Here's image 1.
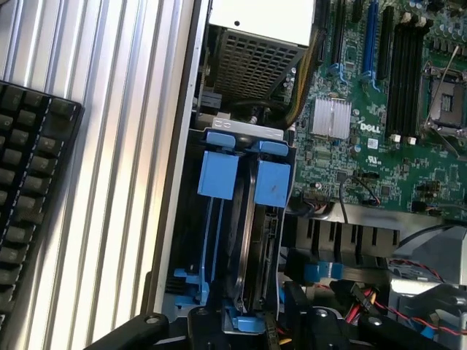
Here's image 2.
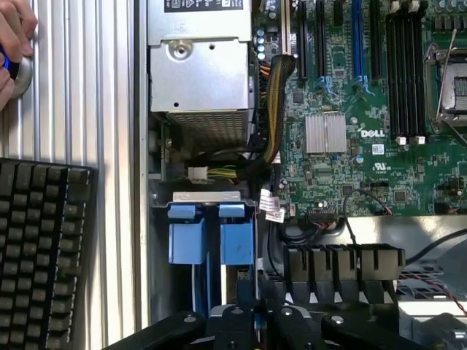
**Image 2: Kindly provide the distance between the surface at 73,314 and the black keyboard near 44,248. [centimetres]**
Roughly 8.2 cm

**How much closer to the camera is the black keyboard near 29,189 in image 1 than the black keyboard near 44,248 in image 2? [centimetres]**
4.8 cm

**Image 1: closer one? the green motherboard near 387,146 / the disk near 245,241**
The disk

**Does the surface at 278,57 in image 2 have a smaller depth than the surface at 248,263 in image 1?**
No

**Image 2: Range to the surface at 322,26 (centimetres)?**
Roughly 31.6 cm

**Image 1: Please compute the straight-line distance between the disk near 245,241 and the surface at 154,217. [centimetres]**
Roughly 17.1 cm

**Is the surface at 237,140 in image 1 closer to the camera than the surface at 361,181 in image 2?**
Yes

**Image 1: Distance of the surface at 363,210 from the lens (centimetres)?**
Roughly 34.1 cm

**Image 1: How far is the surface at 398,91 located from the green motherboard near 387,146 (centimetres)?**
Roughly 6.6 cm

